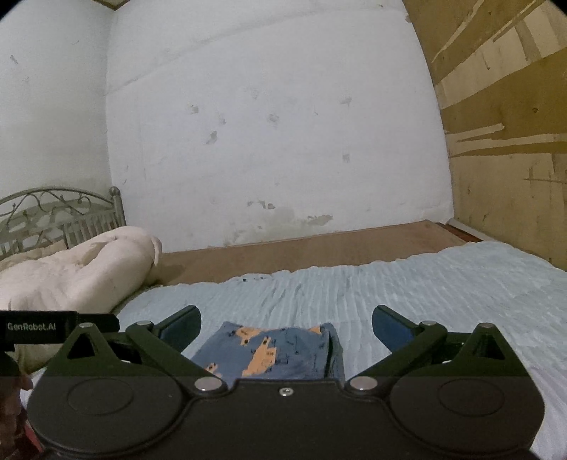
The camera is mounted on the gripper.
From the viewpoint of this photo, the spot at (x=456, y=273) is 0.51m away.
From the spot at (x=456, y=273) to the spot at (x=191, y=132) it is 1.62m.
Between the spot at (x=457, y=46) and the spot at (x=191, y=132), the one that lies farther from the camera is the spot at (x=191, y=132).
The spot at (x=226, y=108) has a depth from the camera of 1.44m.
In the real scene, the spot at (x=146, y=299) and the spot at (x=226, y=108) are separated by 1.22m, point to point.
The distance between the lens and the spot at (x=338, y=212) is 1.47m.
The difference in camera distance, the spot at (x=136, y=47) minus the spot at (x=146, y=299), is 0.66m.
